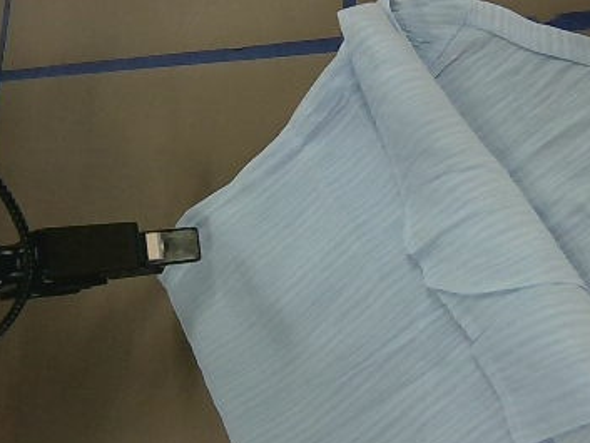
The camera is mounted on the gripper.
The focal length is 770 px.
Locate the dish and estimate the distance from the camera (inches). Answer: I can't see the dish here.
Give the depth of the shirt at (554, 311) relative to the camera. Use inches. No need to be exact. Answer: 15 inches
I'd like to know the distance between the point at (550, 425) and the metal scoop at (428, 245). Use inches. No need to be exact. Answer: I don't see a metal scoop.
